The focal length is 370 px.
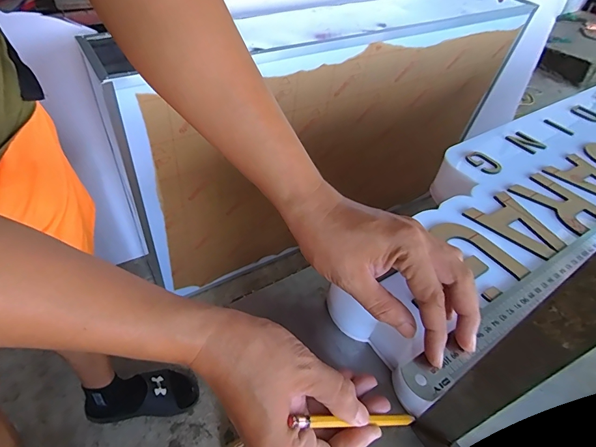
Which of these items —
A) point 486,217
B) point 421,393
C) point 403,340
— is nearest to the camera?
point 421,393

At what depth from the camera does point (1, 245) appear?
0.223m

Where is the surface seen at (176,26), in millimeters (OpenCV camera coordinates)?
(-88, -142, 262)

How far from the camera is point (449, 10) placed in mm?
1118

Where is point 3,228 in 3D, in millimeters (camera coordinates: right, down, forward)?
(-198, 3, 236)

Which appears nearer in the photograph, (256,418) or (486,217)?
(256,418)

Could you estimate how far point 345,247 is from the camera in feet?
0.912

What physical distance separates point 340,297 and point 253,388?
0.138 m

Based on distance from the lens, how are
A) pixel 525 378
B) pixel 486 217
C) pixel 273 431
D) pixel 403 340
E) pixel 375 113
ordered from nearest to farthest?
pixel 525 378 < pixel 273 431 < pixel 403 340 < pixel 486 217 < pixel 375 113

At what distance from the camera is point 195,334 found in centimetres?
24.7

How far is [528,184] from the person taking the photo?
1.480 feet

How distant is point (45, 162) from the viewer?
482 mm

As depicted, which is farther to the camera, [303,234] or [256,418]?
[303,234]

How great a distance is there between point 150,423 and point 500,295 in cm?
96.4

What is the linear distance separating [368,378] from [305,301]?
0.098 meters

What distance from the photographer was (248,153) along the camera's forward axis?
29.2 cm

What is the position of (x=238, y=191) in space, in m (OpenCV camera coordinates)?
(-0.163, -0.085, 1.001)

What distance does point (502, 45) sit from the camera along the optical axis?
112.1 cm

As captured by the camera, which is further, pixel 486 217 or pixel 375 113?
pixel 375 113

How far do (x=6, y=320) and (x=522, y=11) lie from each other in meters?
1.449

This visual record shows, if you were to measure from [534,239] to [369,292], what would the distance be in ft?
0.676

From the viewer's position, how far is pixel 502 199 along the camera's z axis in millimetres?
426

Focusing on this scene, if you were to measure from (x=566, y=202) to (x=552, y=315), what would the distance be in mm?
308
